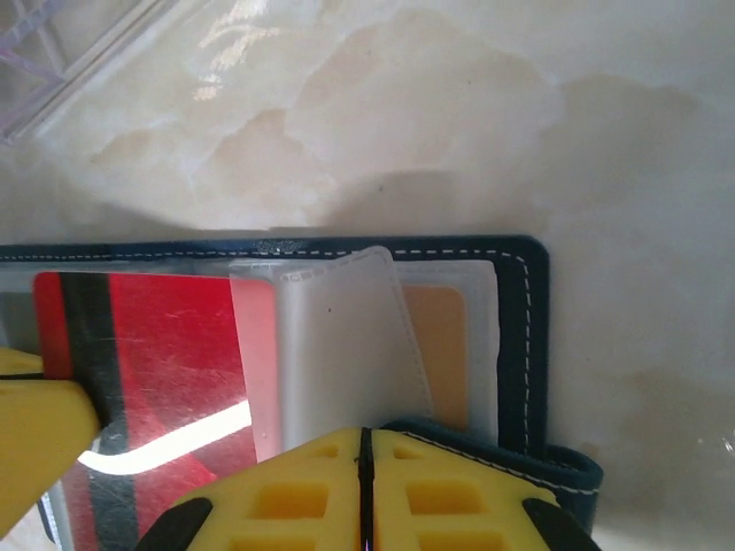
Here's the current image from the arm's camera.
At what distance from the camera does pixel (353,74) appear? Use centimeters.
8.3 cm
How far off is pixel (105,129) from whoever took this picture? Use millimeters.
110 mm
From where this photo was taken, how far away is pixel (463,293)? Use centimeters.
8.4 cm
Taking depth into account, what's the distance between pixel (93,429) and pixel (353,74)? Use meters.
0.101 m
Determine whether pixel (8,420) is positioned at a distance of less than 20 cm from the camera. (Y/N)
Y
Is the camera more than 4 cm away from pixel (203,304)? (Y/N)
Y
